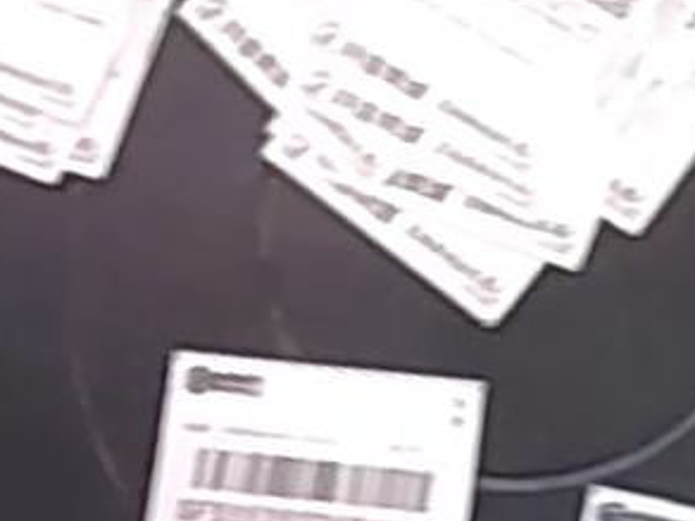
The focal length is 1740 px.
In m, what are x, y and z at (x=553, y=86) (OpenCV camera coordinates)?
(0.052, -0.044, 0.437)

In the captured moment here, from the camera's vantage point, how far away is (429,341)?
1.404ft

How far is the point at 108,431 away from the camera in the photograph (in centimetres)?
43.9

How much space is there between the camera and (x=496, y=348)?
42.3 cm

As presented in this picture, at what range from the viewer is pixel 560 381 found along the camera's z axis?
41.7cm

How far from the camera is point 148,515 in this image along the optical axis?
0.432 m

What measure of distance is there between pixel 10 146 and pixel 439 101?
0.376 feet

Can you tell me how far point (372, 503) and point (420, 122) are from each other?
96 millimetres

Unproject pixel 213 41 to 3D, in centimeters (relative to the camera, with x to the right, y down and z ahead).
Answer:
(-3.5, -5.8, 46.1)

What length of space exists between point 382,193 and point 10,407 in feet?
0.352

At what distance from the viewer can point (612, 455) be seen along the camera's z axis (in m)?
0.411

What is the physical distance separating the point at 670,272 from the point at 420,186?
0.067 meters

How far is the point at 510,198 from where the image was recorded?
432 millimetres

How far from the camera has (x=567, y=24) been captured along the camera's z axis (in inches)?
17.34

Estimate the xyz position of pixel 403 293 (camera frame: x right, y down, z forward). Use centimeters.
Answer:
(1.4, 0.8, 43.2)

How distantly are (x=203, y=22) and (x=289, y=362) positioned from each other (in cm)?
9.6

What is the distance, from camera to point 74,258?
455mm
